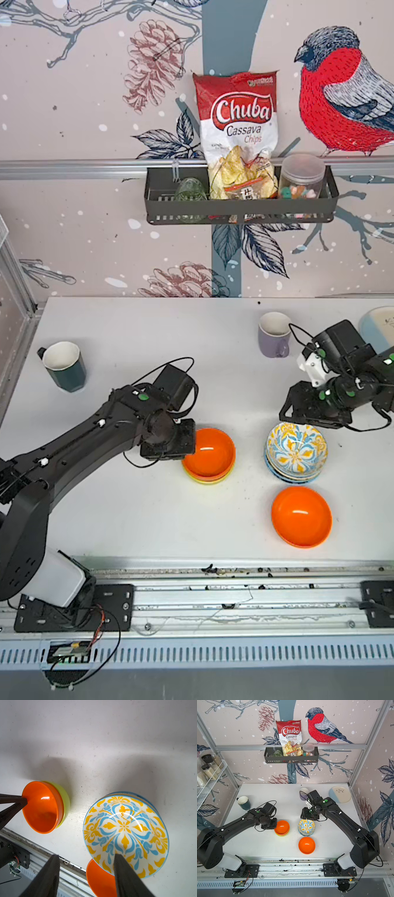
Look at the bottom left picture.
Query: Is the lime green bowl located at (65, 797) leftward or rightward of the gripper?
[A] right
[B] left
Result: B
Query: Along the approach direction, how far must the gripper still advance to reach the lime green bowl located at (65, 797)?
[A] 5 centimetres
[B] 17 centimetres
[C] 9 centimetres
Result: B
